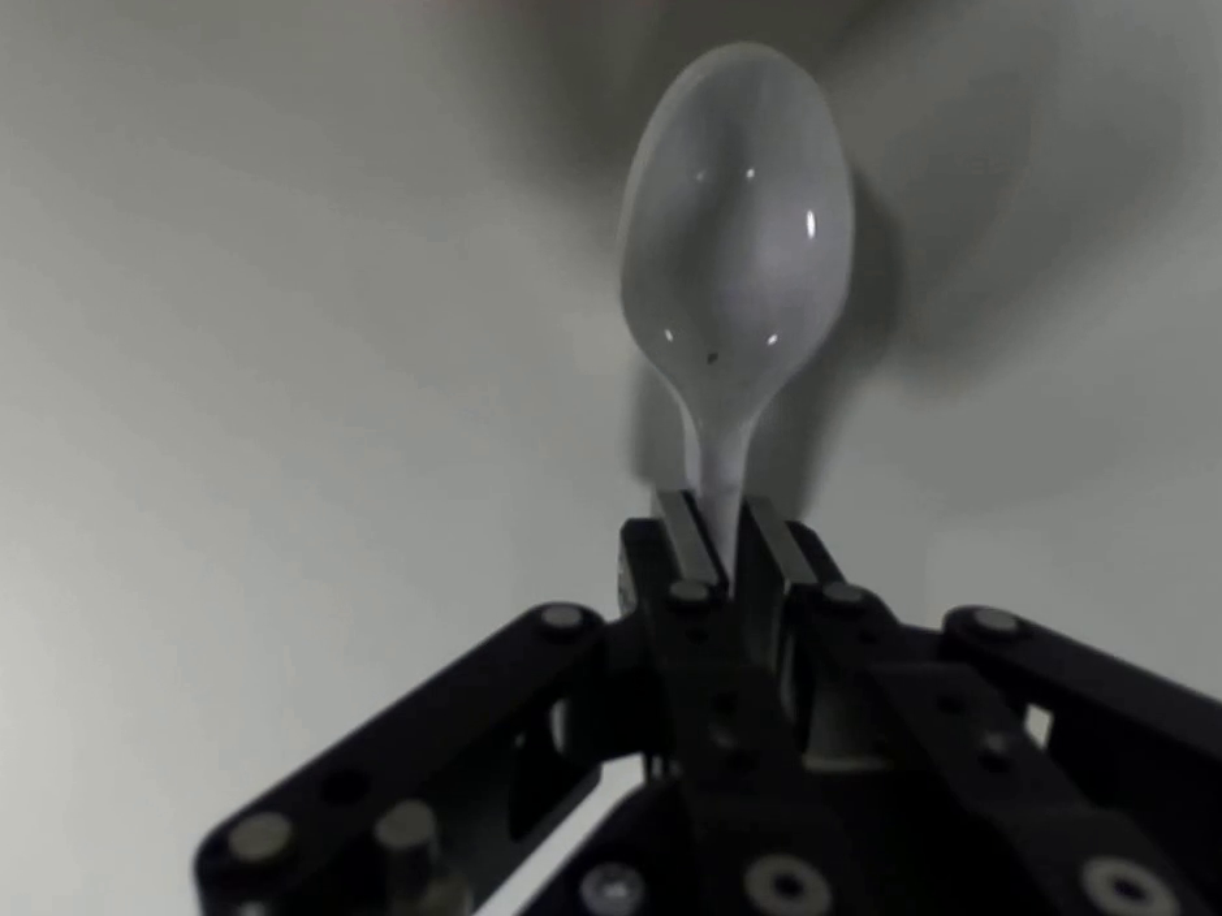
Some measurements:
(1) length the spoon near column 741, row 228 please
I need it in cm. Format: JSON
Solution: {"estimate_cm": 7.8}
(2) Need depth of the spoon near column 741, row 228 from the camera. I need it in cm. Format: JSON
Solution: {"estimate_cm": 15.3}
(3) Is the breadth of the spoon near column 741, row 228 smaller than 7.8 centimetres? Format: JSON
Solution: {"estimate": true}
